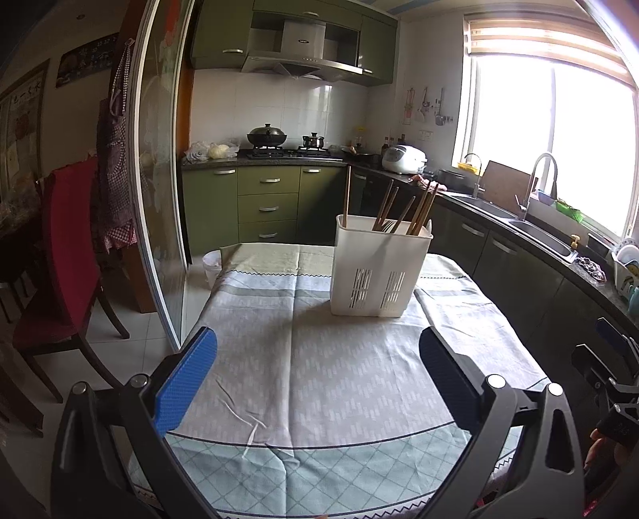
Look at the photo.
Q: How far are the white bin located at <211, 268> and the patterned tablecloth located at <319, 379> from each other?
a. 279 cm
b. 137 cm
A: b.
Q: Depth of the patterned tablecloth located at <319, 379> from the viewer?
a. 16 cm
b. 30 cm
A: b.
Q: Calculate the distance from the surface at <272, 173> to the white plastic utensil holder located at <377, 271>.
a. 94 cm
b. 252 cm
c. 154 cm
A: c.
